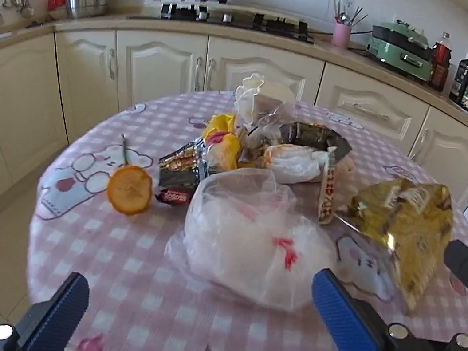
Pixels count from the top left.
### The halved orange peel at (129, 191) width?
Approximately 0.039 metres

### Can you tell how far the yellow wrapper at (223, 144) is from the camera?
Approximately 0.242 metres

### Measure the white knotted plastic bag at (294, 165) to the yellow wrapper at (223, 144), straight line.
Approximately 0.069 metres

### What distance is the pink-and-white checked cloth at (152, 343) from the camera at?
Approximately 0.150 metres

